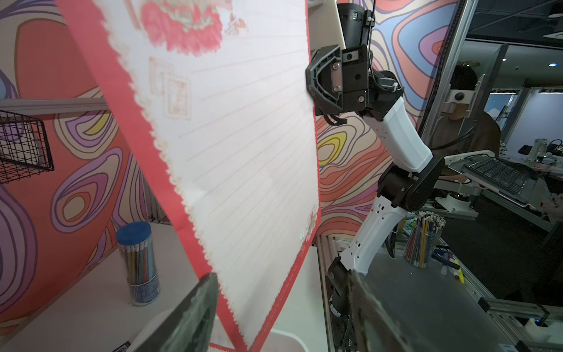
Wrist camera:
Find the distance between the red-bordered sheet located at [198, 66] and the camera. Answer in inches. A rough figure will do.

3 inches

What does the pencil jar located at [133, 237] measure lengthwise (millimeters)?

215 millimeters

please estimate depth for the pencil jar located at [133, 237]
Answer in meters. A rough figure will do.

0.45 meters

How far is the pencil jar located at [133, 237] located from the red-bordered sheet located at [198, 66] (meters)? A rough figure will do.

0.52 meters

